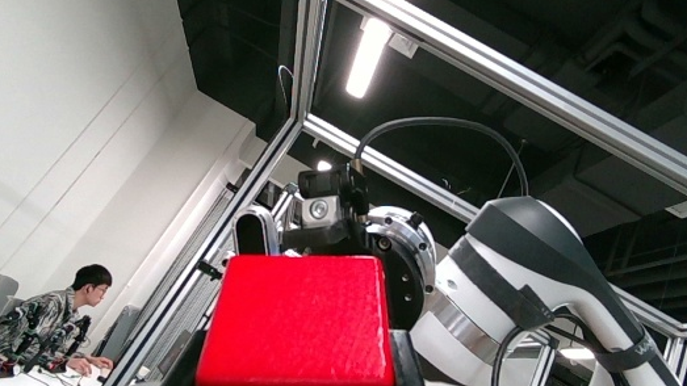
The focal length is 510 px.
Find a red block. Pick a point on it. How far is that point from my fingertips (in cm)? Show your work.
Where the fingertips would meet: at (300, 356), depth ≈ 16.4 cm
Red block: at (294, 372), depth ≈ 11.5 cm
Ahead = object depth − fingertip depth = 11.5 − 16.4 = -4.9 cm
Right of the fingertips ≈ 0.2 cm
Down from the fingertips ≈ -1.5 cm
Distance = √(ahead² + right² + down²) = √((-4.9)² + 0.2² + (-1.5)²) = 5.1 cm
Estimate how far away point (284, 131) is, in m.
1.35
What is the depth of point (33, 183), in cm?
357.7
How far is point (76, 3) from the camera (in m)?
3.27
